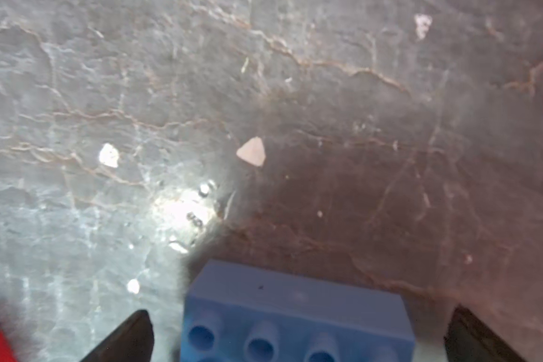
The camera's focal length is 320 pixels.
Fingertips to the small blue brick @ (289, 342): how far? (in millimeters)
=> Roughly 8 mm.
